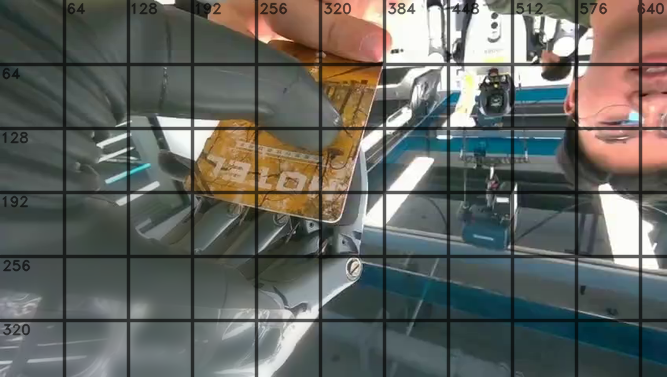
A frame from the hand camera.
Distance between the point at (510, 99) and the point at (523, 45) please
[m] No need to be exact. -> 0.3 m
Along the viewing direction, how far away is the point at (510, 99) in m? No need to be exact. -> 1.8 m
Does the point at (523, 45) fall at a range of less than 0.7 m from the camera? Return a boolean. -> false
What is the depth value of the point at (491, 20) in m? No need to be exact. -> 1.6 m
